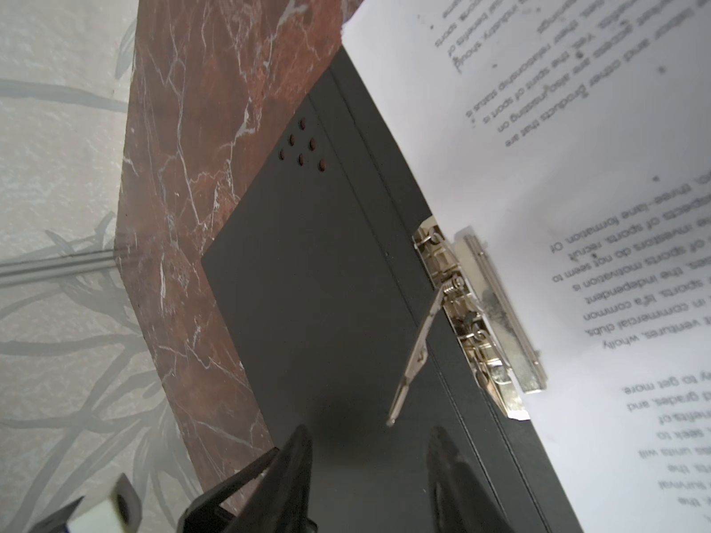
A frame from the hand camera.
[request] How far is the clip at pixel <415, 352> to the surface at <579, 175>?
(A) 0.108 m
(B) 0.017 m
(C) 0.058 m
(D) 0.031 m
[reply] (A) 0.108 m
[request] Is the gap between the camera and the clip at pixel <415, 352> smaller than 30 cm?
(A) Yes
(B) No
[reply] (A) Yes
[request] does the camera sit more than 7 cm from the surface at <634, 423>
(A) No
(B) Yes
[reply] (B) Yes
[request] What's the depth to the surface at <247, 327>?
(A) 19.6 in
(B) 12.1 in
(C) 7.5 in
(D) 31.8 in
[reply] (B) 12.1 in
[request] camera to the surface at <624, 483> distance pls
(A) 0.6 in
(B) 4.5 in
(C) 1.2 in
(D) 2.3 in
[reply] (B) 4.5 in
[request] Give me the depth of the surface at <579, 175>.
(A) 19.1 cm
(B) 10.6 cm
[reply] (B) 10.6 cm
